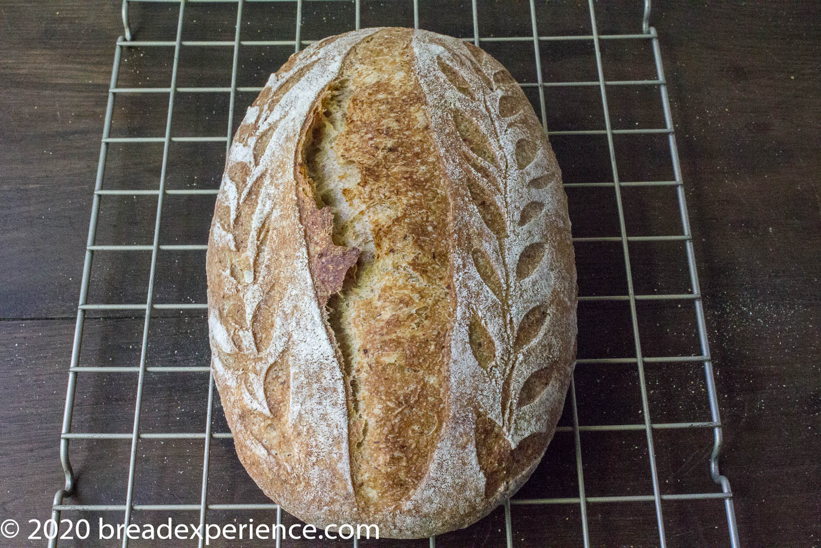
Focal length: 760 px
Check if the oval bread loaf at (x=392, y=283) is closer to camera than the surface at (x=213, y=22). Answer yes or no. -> yes
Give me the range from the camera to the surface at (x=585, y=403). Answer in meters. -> 0.411 meters
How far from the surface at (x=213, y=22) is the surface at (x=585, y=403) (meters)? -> 0.311 meters
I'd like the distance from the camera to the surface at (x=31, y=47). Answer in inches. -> 18.1 inches
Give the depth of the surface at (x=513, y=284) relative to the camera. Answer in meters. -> 0.334 meters
